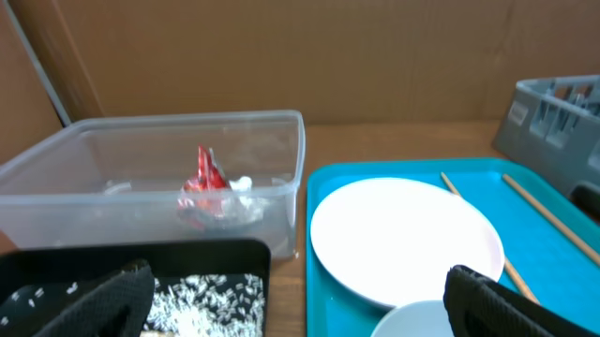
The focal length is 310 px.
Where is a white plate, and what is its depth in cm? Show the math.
Position in the image: (397, 229)
Edge pixels: (316, 253), (491, 225)
Apparent size = √((491 - 316)² + (253 - 225)²) = 177 px
True size ≈ 18.2 cm
Depth = focal length × true size / apparent size = 310 × 18.2 / 177 = 31.9 cm
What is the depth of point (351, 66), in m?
0.559
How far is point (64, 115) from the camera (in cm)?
70.1
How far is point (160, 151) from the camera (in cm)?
43.7
